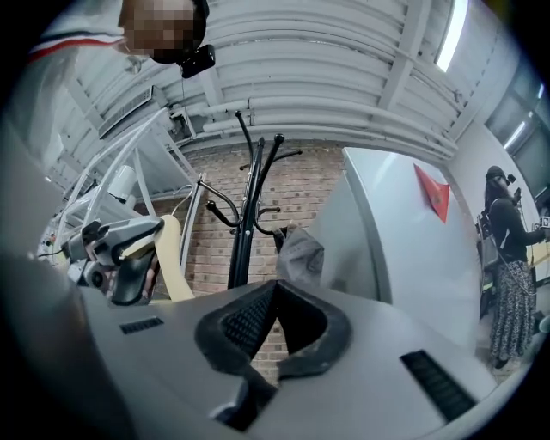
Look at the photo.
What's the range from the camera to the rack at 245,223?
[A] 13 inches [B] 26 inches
A
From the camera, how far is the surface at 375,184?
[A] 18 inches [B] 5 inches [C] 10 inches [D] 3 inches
C
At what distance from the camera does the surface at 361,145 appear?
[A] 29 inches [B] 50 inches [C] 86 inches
B
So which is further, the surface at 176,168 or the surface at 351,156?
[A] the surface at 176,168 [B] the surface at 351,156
A
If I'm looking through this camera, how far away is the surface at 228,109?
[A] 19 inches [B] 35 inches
B
